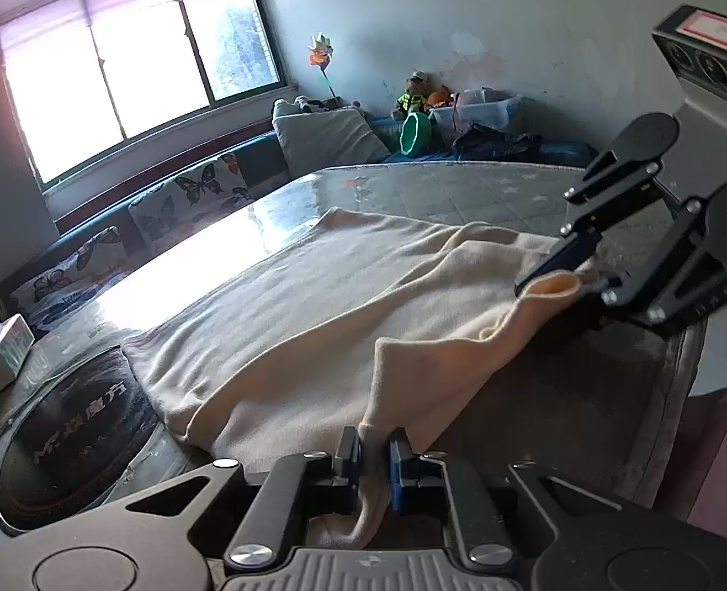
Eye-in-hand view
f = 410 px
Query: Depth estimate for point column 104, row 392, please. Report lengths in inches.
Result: ~12.1 inches
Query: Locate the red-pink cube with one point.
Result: not found
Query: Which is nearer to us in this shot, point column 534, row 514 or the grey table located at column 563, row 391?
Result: point column 534, row 514
